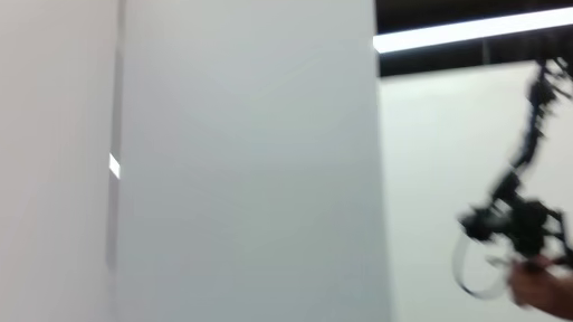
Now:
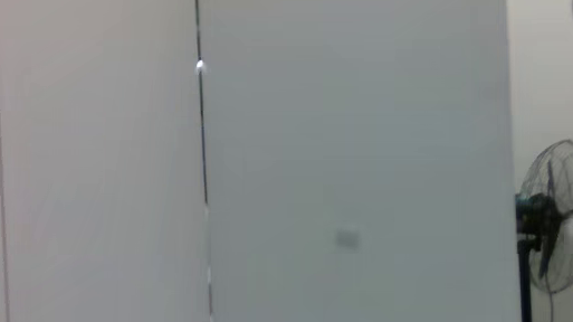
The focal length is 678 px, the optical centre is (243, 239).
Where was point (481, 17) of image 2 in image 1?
[374, 256]
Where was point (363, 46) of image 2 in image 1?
[269, 271]
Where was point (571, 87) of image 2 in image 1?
out of view
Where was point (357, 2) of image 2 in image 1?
[266, 232]
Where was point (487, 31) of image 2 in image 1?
[379, 269]
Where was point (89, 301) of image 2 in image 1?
out of view
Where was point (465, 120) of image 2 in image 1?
out of view
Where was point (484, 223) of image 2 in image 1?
out of view
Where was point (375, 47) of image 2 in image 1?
[280, 273]
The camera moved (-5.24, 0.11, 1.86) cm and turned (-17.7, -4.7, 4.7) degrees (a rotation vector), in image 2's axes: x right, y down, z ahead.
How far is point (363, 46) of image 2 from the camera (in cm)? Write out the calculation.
Match in image 1: (269, 271)
Lens distortion: small
With the camera's turn undone = (269, 271) rotated by (17.7, 4.7, -4.7) degrees = (321, 52)
Disparity in x = 321 - 363 = -42 px
Pixels from centre = 321 - 243 = 78 px
Depth = (focal length * move right - pixels from centre * move ahead) / disparity = (678 * (-5.24) - 78 * 1.86) / (-42) = (-3552.72 - 145.08) / (-42) = -3697.8 / (-42) = 88.0 cm
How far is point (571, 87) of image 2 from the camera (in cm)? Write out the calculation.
Match in image 1: out of view, so can't triangulate
Depth by eye ≈ 247.5 cm
